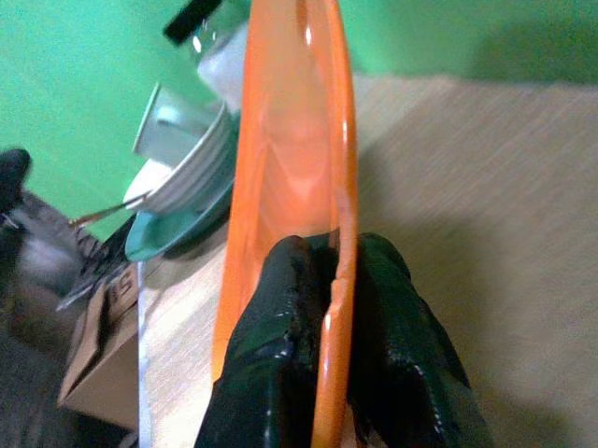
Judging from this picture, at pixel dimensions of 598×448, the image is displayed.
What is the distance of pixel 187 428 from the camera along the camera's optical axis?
240mm

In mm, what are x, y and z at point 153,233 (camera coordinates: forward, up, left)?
(437, -17, 167)

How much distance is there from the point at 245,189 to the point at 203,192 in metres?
0.19

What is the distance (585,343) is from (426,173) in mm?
127

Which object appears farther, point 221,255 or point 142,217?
point 142,217

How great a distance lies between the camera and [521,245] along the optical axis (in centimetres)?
16.4

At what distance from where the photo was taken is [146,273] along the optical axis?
0.43 metres

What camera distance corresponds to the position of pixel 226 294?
0.22 m

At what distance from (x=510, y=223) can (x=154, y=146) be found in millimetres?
331

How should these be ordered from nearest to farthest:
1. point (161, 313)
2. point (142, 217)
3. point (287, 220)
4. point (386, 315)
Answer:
point (386, 315), point (287, 220), point (161, 313), point (142, 217)

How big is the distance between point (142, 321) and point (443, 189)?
0.993 feet

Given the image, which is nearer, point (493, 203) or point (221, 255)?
point (493, 203)

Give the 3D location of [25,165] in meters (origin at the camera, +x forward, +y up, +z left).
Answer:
(0.248, 0.035, 0.178)

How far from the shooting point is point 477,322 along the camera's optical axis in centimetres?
15.5

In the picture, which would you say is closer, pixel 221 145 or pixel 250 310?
pixel 250 310

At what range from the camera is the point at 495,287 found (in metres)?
0.16

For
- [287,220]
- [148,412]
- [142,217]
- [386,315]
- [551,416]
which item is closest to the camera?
[386,315]

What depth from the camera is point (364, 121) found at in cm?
32.0

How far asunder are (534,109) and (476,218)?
0.238 ft

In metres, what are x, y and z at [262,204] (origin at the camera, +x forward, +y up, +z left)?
(0.188, 0.007, 0.018)

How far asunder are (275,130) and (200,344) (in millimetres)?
182

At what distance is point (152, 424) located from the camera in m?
0.26

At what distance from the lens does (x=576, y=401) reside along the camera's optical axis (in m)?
0.12
